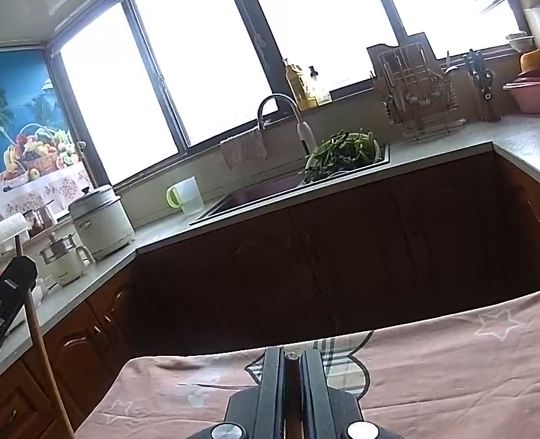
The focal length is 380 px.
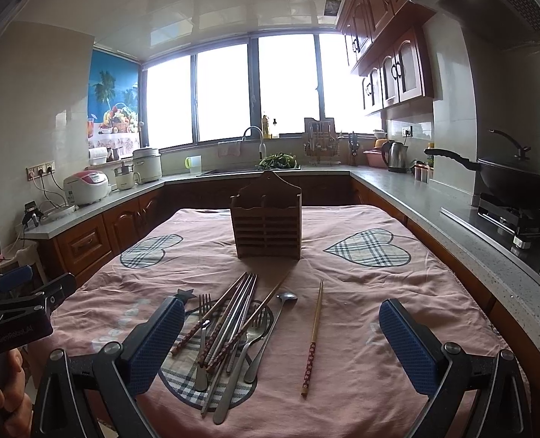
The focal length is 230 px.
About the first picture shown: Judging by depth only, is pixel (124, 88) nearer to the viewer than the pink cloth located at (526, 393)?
no
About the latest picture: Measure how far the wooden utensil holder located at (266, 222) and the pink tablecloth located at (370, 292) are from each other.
0.25 m
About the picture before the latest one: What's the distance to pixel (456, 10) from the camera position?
1.51 m
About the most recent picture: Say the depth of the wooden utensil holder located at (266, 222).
0.49 m
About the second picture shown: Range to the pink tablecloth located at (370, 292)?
0.34 m
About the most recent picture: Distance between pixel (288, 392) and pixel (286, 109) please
2.36 m
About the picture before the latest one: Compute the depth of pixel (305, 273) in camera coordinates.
1.37 m
